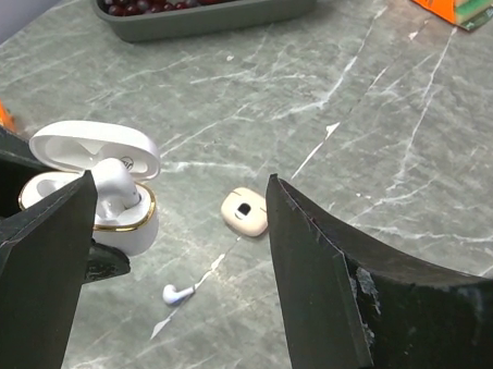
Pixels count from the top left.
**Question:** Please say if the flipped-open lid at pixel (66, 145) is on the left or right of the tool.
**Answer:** left

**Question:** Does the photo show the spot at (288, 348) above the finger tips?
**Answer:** no

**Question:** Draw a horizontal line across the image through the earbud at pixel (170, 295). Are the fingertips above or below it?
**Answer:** above

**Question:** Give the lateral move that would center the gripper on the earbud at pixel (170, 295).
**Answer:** left 0.019 meters

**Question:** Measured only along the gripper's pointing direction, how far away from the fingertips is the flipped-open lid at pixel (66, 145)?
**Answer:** 0.023 meters

